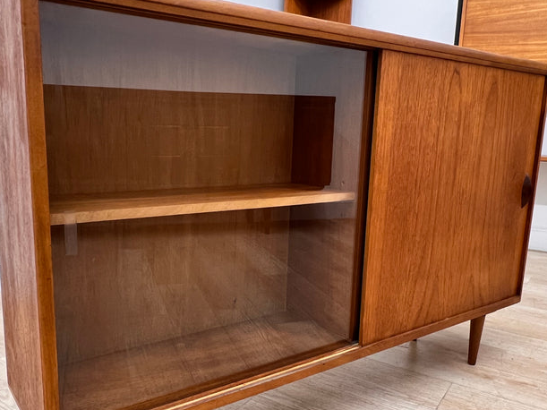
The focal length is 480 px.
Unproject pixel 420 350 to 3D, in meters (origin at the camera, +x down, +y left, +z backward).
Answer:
(0.35, -0.36, -1.18)

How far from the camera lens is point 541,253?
2.14 m

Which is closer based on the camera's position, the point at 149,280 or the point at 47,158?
the point at 47,158

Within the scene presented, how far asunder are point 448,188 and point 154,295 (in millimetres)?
540

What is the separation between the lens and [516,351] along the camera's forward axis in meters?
1.19

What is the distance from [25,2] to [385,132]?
521 mm

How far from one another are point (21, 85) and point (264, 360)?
50 centimetres

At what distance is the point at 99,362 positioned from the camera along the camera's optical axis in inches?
24.2

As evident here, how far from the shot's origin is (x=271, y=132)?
0.80 m

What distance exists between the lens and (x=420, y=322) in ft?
2.91

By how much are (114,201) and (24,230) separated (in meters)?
0.13

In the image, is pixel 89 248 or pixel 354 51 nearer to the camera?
pixel 89 248

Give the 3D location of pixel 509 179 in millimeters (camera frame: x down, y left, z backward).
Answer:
(-51, -477, -993)

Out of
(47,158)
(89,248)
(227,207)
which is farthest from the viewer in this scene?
(227,207)

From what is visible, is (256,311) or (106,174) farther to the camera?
(256,311)

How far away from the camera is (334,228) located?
820 millimetres

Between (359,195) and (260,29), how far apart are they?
31 centimetres

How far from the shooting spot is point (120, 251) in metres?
0.65

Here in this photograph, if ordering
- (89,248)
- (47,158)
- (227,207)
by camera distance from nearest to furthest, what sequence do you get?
(47,158) → (89,248) → (227,207)

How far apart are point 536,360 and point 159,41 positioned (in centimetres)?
109

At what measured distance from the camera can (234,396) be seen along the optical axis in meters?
0.66

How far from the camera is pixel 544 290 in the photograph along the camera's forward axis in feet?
5.40

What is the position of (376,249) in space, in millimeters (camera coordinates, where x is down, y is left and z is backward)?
(72, -167, -790)
